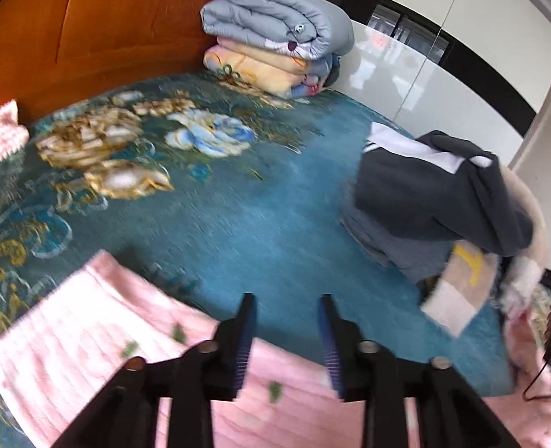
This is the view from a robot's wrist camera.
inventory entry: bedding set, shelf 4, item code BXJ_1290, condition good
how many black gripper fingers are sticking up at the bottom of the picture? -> two fingers
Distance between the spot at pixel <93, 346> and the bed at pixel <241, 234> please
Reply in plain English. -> The Euclidean distance from the spot at pixel <93, 346> to the bed at pixel <241, 234> measures 19.2 centimetres.
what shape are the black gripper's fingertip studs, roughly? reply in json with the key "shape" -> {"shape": "round"}
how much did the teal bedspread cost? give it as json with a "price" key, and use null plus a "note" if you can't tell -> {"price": null, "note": "can't tell the price from a photo"}
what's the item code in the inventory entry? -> BXJ_1290
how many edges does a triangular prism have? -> nine edges
